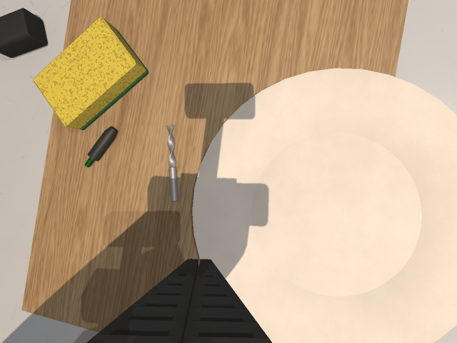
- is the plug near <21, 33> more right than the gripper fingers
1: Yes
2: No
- 2: No
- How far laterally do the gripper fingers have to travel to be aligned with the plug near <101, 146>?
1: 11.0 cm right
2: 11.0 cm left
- 2: 11.0 cm left
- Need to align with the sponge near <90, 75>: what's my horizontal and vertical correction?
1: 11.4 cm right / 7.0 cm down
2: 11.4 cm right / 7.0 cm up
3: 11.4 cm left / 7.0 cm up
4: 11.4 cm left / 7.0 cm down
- 3: 11.4 cm left / 7.0 cm up
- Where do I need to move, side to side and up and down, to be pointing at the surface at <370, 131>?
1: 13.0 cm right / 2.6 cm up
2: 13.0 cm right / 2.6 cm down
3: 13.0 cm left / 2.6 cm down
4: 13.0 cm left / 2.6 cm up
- 1: 13.0 cm right / 2.6 cm up
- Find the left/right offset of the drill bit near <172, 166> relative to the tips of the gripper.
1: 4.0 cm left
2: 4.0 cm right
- 1: 4.0 cm left
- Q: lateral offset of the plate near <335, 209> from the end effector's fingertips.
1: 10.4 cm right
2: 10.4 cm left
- 1: 10.4 cm right
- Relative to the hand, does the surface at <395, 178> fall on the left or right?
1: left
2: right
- 2: right
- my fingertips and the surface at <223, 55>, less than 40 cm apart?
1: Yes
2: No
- 1: Yes
